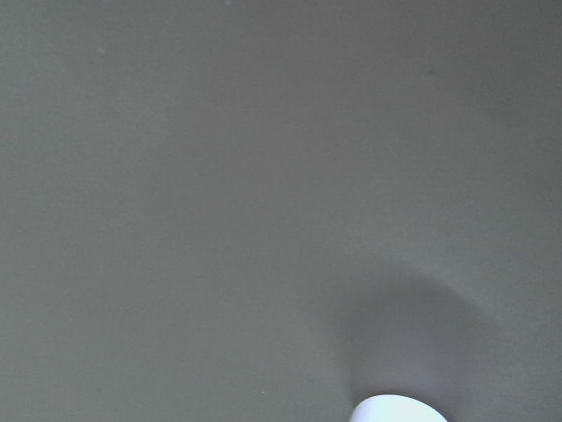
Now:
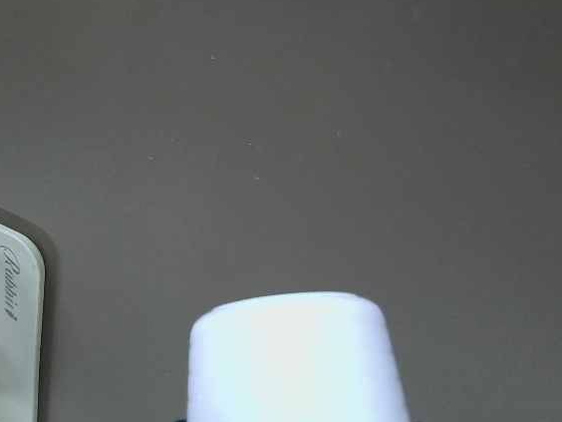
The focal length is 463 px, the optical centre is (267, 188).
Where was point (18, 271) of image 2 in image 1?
out of view
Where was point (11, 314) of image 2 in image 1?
out of view
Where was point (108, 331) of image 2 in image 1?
out of view
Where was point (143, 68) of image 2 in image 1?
out of view
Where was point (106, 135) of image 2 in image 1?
out of view
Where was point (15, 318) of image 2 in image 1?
out of view
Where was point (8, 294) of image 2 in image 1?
out of view
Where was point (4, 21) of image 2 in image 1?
out of view
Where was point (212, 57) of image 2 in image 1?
out of view
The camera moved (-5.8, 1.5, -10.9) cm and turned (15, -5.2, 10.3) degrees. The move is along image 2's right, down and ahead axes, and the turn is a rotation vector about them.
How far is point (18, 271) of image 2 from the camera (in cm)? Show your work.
Match in image 1: out of view, so can't triangulate
Estimated depth ≈ 44.4 cm
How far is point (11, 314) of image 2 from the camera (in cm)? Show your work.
Match in image 1: out of view, so can't triangulate
Estimated depth ≈ 47.2 cm
